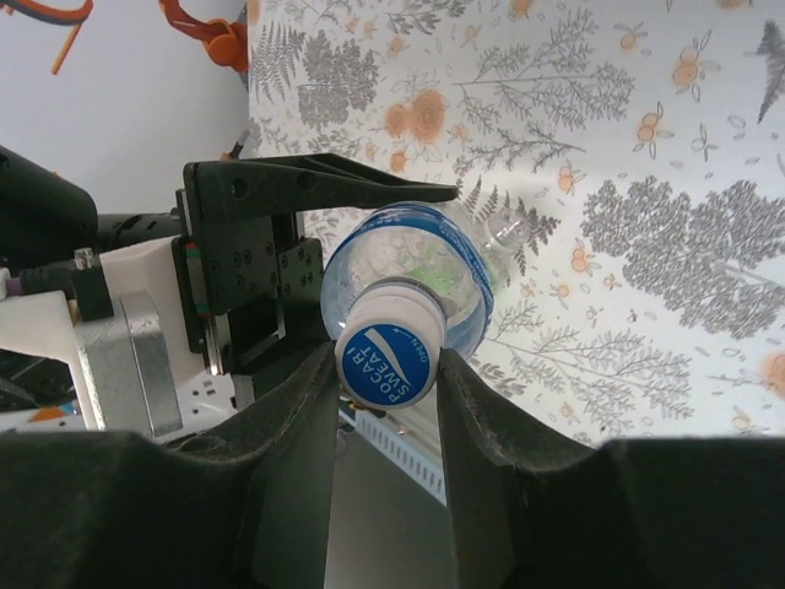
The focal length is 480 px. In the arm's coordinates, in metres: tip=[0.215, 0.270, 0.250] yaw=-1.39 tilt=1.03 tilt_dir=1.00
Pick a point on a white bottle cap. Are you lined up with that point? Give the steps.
White bottle cap: at (390, 342)
Where the gripper would land, going straight down: (688, 266)
Gap right in the picture ≈ 0.014 m (as if seen from straight overhead; perspective puts the point's pixel left of the landing spot)
Gap up in the picture ≈ 0.010 m (as if seen from straight overhead; perspective puts the point's pixel below the landing spot)
Picture right, in the arm's axes = (cos(yaw), sin(yaw)) = (cos(-1.39), sin(-1.39)) = (0.180, -0.984)
Picture up, in the arm's axes = (-sin(yaw), cos(yaw)) = (0.984, 0.180)
Move = gap right × picture right + gap up × picture up = 0.014 × (0.180, -0.984) + 0.010 × (0.984, 0.180) = (0.012, -0.012) m
Target = tip + move = (0.215, 0.270) + (0.012, -0.012) = (0.227, 0.258) m
Distance to move = √(0.012² + (-0.012)²) = 0.017 m
Lined up (within 0.02 m)? 0.017 < 0.02, so yes
